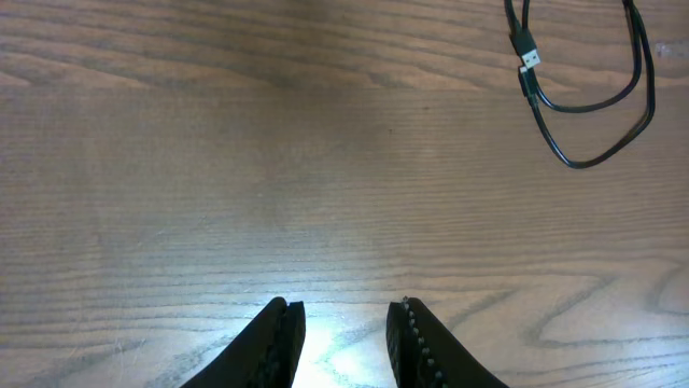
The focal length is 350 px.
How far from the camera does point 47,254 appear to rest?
0.234 meters

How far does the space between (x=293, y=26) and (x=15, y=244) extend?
247 millimetres

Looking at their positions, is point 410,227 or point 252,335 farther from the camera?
point 410,227

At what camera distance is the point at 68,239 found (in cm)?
23.7

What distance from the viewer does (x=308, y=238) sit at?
0.897 feet

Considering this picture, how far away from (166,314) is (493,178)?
0.935 ft

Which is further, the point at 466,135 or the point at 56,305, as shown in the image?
the point at 466,135

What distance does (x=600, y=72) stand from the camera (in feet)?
1.107

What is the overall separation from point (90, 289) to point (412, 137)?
0.867ft

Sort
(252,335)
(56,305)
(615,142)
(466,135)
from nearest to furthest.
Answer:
(252,335), (56,305), (466,135), (615,142)

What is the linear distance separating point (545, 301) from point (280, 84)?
301 millimetres

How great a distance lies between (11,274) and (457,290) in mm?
326

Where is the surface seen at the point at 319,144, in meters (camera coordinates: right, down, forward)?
(-0.022, -0.039, 0.277)

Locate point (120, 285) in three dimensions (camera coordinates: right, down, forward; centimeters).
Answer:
(-16.0, 6.4, 24.4)

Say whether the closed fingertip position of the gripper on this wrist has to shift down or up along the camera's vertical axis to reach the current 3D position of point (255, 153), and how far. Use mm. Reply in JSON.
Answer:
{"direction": "up", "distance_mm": 65}

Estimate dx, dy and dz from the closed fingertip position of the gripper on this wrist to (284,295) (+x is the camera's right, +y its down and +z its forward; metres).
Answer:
(-0.047, 0.044, 0.173)

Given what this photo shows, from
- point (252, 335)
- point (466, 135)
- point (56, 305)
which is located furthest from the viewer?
point (466, 135)

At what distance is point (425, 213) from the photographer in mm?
295

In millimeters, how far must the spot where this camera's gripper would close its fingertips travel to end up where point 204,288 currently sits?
195

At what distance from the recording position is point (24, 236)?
0.760 ft

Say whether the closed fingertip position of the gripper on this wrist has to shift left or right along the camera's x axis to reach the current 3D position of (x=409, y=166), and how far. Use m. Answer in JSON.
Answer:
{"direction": "right", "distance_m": 0.053}

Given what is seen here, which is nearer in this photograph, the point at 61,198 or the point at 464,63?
the point at 61,198

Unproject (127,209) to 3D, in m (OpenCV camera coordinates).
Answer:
(-0.155, 0.011, 0.246)

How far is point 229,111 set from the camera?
0.262 metres

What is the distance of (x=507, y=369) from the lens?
309mm

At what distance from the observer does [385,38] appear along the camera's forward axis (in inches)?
11.44

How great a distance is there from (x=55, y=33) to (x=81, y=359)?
0.224 meters
